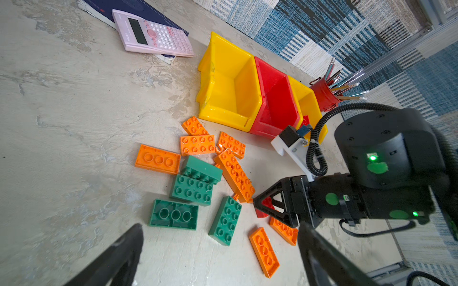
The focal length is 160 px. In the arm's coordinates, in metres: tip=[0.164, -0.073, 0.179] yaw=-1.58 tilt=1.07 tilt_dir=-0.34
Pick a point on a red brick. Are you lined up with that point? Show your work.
Red brick: at (260, 213)
Where the gripper would land if lowered vertically: (157, 233)
Error right in the picture ≈ 0.187 m
Error up in the picture ≈ 0.031 m
Picture right, in the arm's axes = (cos(yaw), sin(yaw)) = (cos(-1.58), sin(-1.58)) = (-0.009, -1.000)
Picture up, in the arm's axes = (-sin(yaw), cos(yaw)) = (1.000, -0.009)
Move = error right × picture right + error up × picture up = 0.187 × (-0.009, -1.000) + 0.031 × (1.000, -0.009) = (0.029, -0.187) m
Target = tip + move = (0.164, -0.073) + (0.029, -0.187) = (0.193, -0.260) m
Distance to move = √(0.029² + (-0.187)²) = 0.189 m
Lined up (within 0.02 m)? 0.189 ≥ 0.02, so no
